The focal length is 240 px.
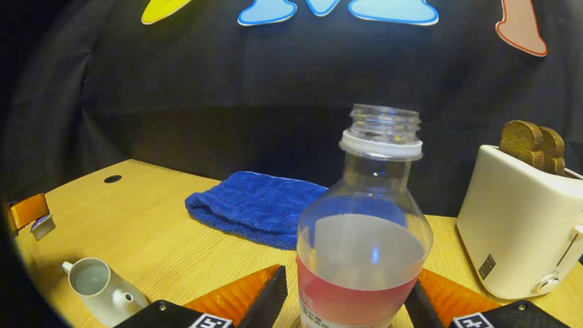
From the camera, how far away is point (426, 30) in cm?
25.1

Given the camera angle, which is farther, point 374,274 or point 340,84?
point 340,84

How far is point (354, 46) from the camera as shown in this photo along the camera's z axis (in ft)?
1.000

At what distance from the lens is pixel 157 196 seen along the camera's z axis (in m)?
0.434

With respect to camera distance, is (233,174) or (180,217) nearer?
(180,217)

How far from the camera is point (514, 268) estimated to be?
11.5 cm

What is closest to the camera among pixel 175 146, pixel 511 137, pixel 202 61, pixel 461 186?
pixel 511 137

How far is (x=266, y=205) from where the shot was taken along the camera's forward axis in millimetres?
336

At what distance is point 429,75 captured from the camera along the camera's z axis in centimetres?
27.7

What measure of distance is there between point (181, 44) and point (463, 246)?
712mm

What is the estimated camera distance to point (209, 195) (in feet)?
1.151

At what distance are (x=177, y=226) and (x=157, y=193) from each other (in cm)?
17.4

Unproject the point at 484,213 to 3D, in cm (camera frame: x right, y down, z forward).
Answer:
(22.8, 6.7, 19.7)

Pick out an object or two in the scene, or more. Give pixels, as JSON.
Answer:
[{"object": "water bottle", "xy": [363, 259]}]

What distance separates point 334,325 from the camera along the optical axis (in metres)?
0.089

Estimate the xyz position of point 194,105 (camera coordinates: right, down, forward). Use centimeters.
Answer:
(-21.9, -14.3, 46.0)

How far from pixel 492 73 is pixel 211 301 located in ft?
1.480

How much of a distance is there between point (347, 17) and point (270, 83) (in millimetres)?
181
